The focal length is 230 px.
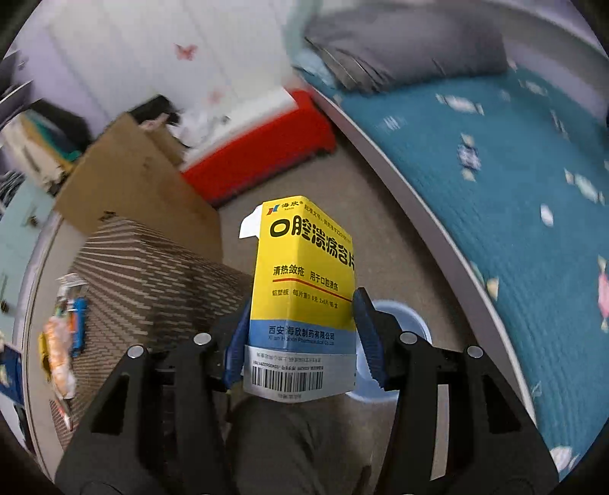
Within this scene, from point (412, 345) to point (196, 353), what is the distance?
0.244ft

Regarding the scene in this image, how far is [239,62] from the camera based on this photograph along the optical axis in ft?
3.302

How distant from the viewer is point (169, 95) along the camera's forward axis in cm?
101.0

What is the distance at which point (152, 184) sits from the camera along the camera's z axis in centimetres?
78.2

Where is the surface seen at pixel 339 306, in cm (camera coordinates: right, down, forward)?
(1.6, 3.4, 10.8)

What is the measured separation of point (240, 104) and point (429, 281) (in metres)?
1.346

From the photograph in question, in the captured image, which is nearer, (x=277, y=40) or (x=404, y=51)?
(x=404, y=51)

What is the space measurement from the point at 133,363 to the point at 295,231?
0.085 m

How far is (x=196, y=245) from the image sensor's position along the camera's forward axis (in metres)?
0.972

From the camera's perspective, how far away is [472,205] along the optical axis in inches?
15.55

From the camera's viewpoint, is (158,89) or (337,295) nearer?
(337,295)

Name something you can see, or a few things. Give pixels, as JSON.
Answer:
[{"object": "pale blue bin", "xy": [404, 324]}, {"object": "trouser leg", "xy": [289, 438]}]

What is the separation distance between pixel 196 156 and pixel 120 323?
1.085 m

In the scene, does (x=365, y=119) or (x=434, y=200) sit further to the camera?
(x=365, y=119)

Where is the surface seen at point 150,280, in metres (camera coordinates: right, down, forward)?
(-0.158, 0.046, 0.196)

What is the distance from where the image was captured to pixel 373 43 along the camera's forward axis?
0.582m

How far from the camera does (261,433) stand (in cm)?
23.9

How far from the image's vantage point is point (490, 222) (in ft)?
1.184
